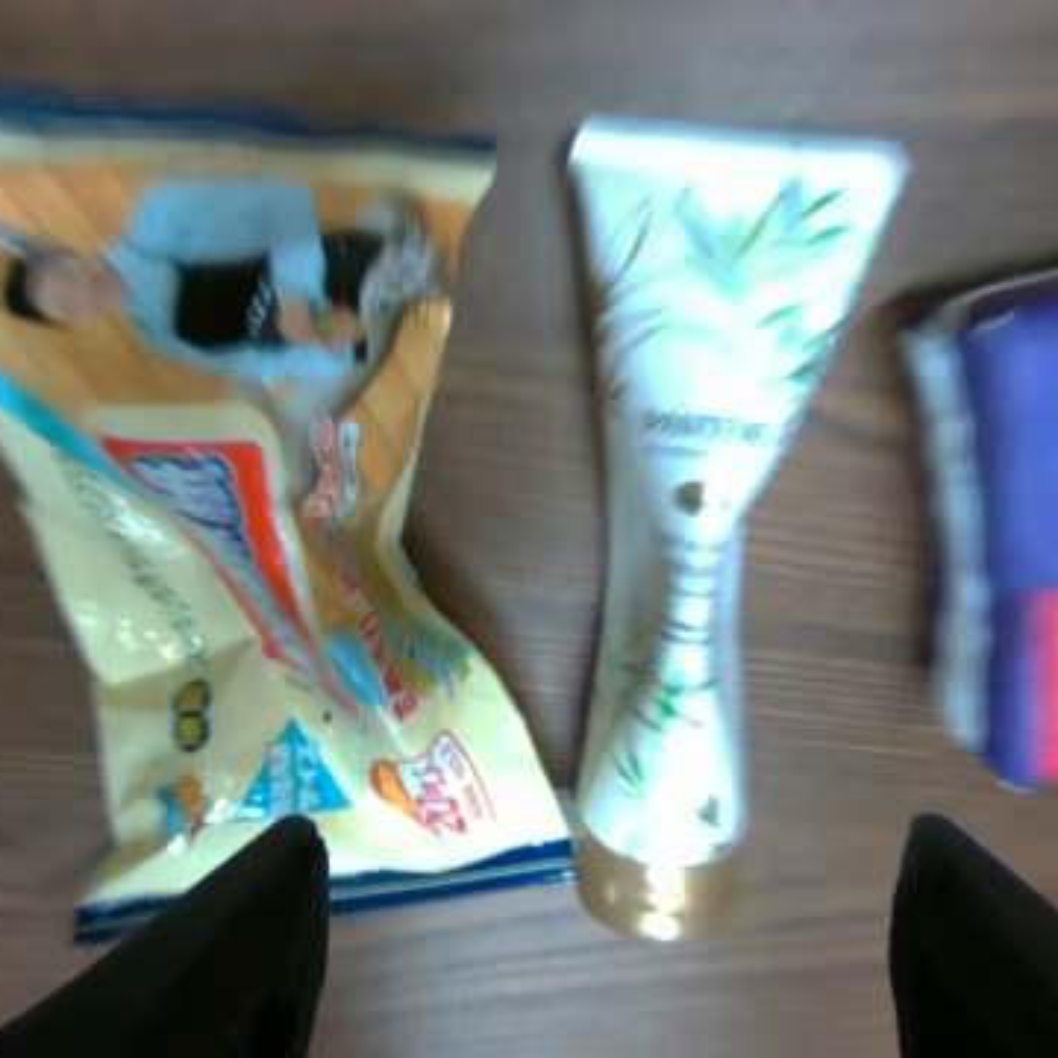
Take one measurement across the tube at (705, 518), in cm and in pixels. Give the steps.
True size ≈ 21.2 cm
Endpoints: (667, 940), (740, 132)
Size in pixels = √((740 − 667)² + (940 − 132)²) = 811 px
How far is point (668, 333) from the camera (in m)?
0.223
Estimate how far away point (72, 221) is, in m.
0.196
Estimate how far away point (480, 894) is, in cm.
28.6
